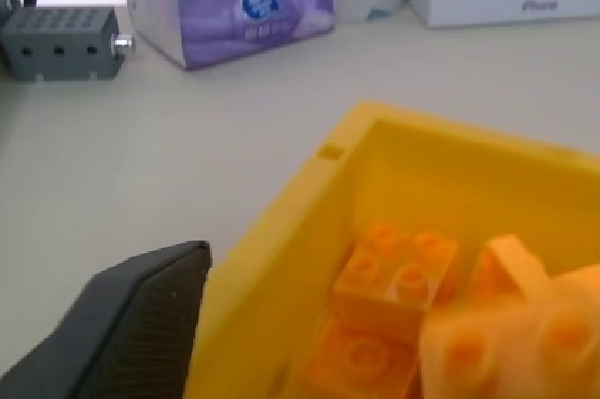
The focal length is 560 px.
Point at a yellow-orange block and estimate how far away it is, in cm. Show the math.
Position in the image: (363, 374)
Edge pixels: (315, 354), (412, 391)
Size in pixels = sqrt((412 - 315)^2 + (391 - 354)^2) = 104 px
Actual size ≈ 3.2 cm
Depth = focal length * actual size / size in pixels = 560 * 3.2 / 104 = 17.2 cm
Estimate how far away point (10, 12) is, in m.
0.382
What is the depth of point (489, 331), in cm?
12.6
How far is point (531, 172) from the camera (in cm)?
17.0
